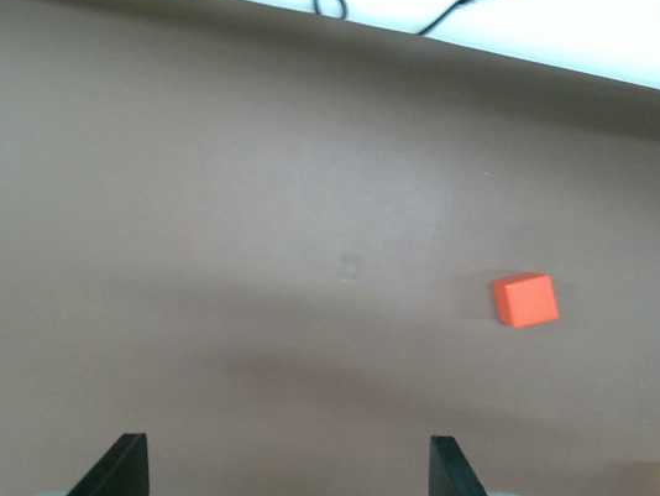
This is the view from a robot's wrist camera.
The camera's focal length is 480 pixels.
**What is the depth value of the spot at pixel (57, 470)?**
The depth is 57.8cm.

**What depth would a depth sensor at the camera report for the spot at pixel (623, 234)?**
The camera is 56.4cm from the spot at pixel (623, 234).

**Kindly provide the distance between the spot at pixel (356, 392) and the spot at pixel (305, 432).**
About 7.9cm apart.

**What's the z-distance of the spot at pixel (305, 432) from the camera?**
It's 57.4cm away.

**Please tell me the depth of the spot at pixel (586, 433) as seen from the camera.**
I'd say 57.1cm.

